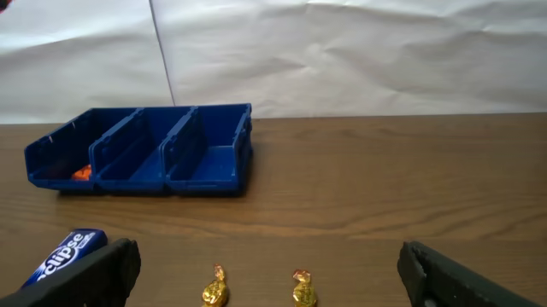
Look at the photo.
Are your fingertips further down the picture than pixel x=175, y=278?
No.
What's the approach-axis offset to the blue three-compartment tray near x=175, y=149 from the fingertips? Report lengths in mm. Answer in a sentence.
The blue three-compartment tray near x=175, y=149 lies ahead of the gripper tips, along the gripper axis, by 269 millimetres.
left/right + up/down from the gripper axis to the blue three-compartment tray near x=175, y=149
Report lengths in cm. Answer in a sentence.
The in-plane displacement from the gripper axis to the blue three-compartment tray near x=175, y=149 amounts to 13.8 centimetres left and 10.1 centimetres down.
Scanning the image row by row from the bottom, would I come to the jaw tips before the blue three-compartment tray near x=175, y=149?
Yes.
